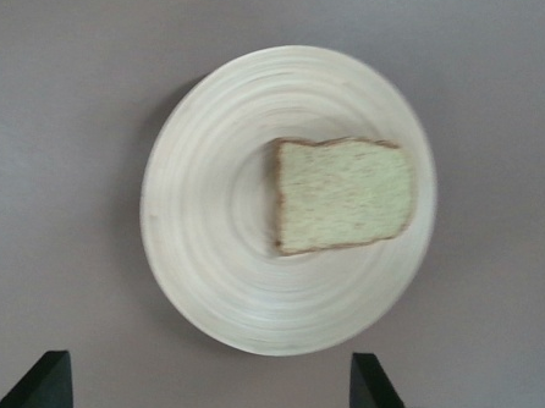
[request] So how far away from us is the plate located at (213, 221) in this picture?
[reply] 47cm
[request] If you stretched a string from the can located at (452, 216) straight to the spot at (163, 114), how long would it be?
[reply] no can visible
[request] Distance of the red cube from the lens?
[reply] not in view
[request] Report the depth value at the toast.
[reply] 48cm
